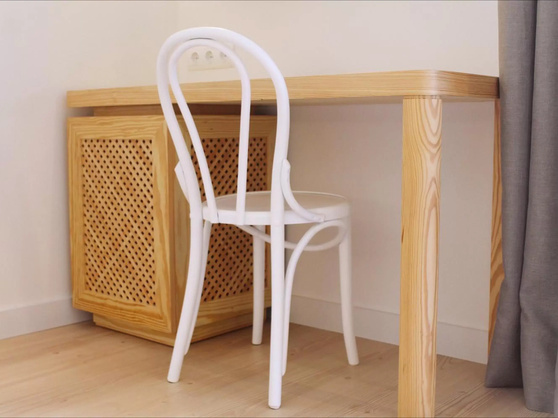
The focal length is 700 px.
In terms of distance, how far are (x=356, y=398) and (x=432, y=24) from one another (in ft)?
3.47

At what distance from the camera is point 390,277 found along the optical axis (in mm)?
2164

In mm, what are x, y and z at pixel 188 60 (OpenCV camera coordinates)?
(-345, -568, 2661)

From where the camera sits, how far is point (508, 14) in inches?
64.2

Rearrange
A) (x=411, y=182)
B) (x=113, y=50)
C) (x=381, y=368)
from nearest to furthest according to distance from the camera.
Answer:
(x=411, y=182)
(x=381, y=368)
(x=113, y=50)

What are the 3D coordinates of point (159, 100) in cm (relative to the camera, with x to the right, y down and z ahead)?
(-34, -31, 200)

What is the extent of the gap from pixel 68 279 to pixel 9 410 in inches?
31.9

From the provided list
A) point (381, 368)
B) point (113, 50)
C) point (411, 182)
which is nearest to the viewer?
point (411, 182)

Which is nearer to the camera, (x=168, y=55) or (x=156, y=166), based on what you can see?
(x=168, y=55)

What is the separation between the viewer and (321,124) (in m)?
2.29

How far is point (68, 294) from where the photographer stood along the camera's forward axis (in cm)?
242

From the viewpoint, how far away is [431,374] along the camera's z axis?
1.56 meters

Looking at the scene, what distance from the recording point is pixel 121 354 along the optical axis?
2075 millimetres

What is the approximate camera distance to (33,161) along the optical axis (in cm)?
229

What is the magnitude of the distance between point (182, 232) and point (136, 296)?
0.27 m

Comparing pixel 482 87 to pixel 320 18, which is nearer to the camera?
pixel 482 87

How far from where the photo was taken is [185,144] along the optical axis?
1740 mm

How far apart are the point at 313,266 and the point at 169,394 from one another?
783mm

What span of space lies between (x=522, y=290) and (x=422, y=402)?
0.37 m

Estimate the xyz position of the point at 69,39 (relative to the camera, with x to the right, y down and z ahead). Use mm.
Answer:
(-711, -575, 2360)

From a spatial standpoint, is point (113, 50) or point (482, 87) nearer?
point (482, 87)

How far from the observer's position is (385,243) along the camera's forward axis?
2.16 metres

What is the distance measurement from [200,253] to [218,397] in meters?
0.36
